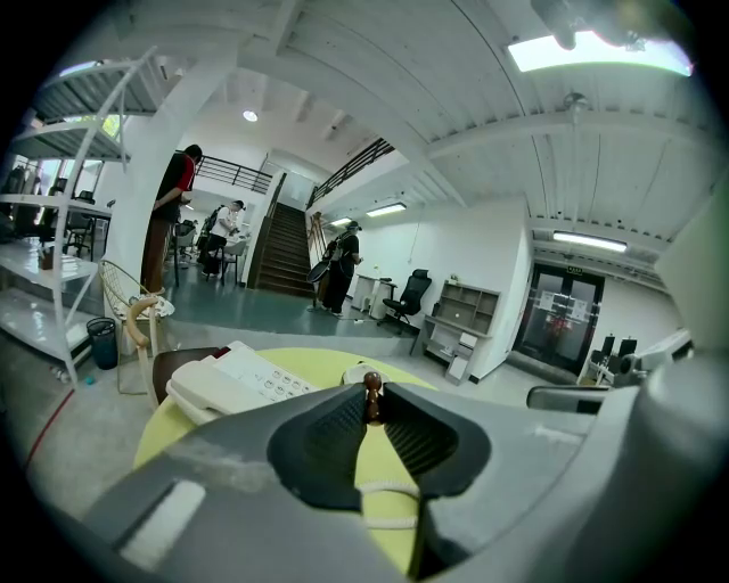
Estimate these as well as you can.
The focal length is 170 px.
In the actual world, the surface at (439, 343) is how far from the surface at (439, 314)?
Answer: 0.43 m
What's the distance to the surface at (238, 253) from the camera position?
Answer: 2.36 m
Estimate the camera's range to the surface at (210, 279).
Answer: 2.25 m
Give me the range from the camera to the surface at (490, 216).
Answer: 2.08 m
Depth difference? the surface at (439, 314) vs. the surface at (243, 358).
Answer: 2.29 m
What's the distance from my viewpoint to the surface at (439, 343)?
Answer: 2.40 m
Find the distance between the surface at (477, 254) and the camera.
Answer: 2.19 m
